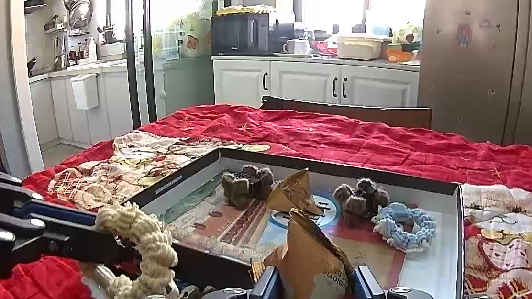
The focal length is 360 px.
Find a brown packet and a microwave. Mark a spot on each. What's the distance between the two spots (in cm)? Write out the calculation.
Brown packet: pixel (292, 192), depth ≈ 37.5 cm
Microwave: pixel (236, 35), depth ≈ 209.4 cm
Gap in the image plane ≈ 110.2 cm
Depth gap = 209.4 − 37.5 = 171.9 cm
Distance = √(gap in the image plane² + depth gap²) = √(110.2² + 171.9²) = 204.2 cm
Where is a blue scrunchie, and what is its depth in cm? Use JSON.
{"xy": [390, 216], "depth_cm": 34.8}
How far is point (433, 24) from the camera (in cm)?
130.2
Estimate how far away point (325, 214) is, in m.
0.39
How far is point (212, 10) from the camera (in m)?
2.24
